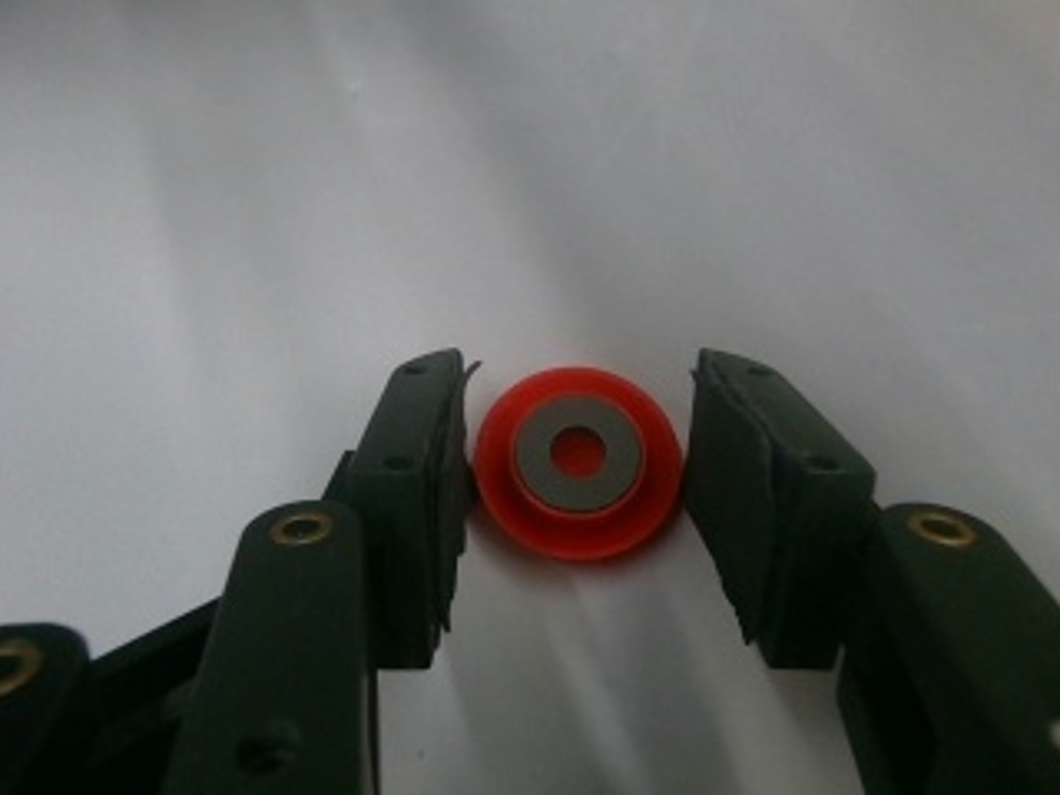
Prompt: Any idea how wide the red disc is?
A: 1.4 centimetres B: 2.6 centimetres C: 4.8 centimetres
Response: B

